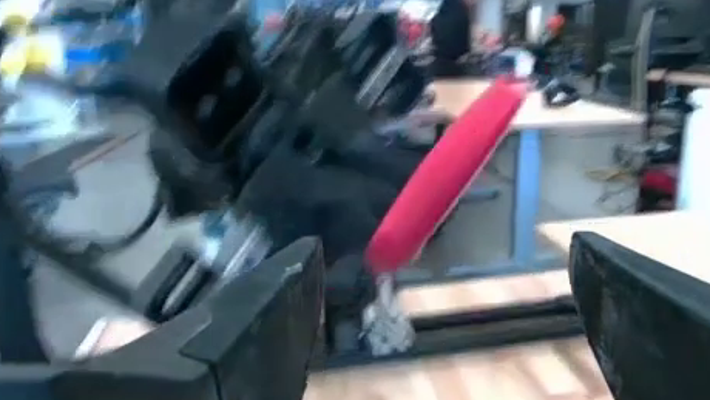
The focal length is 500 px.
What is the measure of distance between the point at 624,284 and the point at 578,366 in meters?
0.606

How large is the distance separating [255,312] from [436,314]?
0.664 metres

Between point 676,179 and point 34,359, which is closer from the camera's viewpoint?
point 34,359

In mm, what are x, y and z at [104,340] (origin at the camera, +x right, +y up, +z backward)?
(-344, -193, -727)

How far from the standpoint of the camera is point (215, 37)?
0.677ft

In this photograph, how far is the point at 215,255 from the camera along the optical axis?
0.228 meters

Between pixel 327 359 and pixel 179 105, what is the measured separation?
19.63 inches

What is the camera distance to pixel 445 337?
66.2 cm

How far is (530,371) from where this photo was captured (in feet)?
1.999

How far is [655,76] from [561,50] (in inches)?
58.16

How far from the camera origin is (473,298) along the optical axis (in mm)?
784

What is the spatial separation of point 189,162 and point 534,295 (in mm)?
671

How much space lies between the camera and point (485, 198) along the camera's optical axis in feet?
11.175

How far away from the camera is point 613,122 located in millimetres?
2004

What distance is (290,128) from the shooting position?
22.4 centimetres

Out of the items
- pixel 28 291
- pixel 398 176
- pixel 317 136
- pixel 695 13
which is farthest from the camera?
pixel 695 13

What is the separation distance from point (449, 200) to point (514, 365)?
0.545m

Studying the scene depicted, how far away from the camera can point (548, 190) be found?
340.7 centimetres

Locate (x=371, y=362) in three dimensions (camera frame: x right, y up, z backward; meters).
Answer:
(0.022, -0.203, -0.641)

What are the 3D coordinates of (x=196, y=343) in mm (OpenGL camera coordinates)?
(-20, -18, -65)

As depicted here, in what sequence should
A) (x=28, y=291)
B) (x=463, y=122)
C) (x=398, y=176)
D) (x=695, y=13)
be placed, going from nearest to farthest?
(x=463, y=122) → (x=398, y=176) → (x=28, y=291) → (x=695, y=13)

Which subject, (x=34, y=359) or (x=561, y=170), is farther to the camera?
(x=561, y=170)
